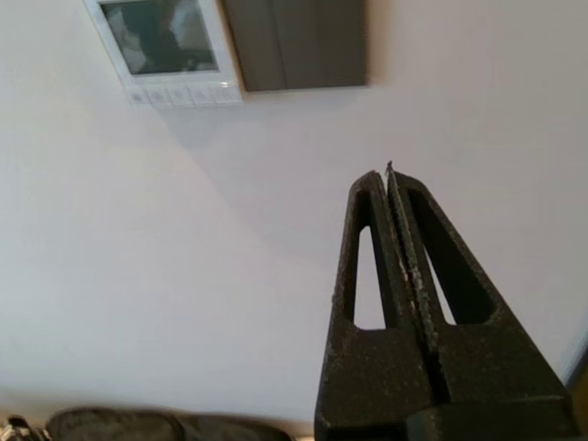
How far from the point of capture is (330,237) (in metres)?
0.446

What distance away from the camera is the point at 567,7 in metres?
0.276

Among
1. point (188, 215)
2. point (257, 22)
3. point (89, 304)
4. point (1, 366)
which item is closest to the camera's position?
point (257, 22)

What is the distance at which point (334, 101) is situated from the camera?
34.4cm

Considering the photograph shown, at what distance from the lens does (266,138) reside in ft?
1.236

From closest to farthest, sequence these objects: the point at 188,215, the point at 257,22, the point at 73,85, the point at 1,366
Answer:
the point at 257,22
the point at 73,85
the point at 188,215
the point at 1,366

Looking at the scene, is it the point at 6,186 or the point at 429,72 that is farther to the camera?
the point at 6,186

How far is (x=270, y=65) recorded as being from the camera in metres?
0.309

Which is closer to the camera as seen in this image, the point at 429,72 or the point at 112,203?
the point at 429,72

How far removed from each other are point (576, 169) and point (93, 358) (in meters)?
0.641

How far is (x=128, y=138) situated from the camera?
0.395 meters

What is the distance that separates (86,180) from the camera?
43.7cm

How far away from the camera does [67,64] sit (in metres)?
0.355

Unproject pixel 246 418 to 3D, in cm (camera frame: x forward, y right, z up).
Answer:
(74.1, -7.4, -31.4)

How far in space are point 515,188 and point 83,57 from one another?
35.8 centimetres

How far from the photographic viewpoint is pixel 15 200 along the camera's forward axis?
0.469 metres

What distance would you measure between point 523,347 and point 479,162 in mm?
320

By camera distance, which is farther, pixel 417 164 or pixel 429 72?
pixel 417 164

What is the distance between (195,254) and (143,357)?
24.3 centimetres

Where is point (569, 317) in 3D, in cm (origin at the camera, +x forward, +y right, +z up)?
(48.3, 30.1, -10.6)

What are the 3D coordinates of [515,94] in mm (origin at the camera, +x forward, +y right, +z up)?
(321, 161, 91)

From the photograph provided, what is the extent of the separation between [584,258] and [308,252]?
26.6 centimetres

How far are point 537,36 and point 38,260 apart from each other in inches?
20.97
